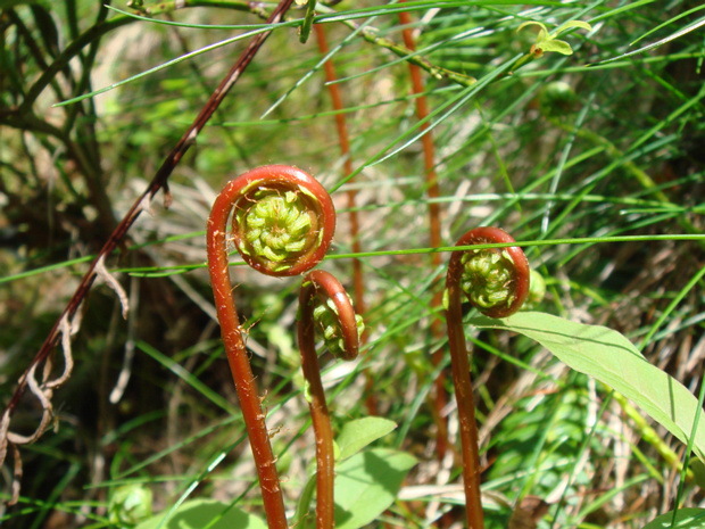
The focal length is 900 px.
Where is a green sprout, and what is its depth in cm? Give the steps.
Location: (550, 38)
Edges: (517, 31), (591, 30)
Span in pixels = sqrt((591 - 517)**2 + (31 - 30)**2) = 74 px
Real span ~ 1.7 cm
Depth = focal length * real span / span in pixels = 900 * 1.7 / 74 = 20.7 cm
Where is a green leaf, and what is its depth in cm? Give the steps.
Location: (362, 435)
Edges: (338, 446), (392, 421)
Span in pixels = sqrt((392 - 338)**2 + (446 - 421)**2) = 60 px
Real span ~ 1.5 cm
Depth = focal length * real span / span in pixels = 900 * 1.5 / 60 = 22.5 cm
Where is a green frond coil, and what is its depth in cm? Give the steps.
Location: (488, 278)
Edges: (475, 250), (499, 304)
Span in pixels = sqrt((499 - 475)**2 + (304 - 250)**2) = 59 px
Real span ~ 1.4 cm
Depth = focal length * real span / span in pixels = 900 * 1.4 / 59 = 21.4 cm
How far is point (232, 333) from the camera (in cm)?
20.5
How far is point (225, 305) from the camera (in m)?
0.20
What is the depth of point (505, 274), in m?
0.21
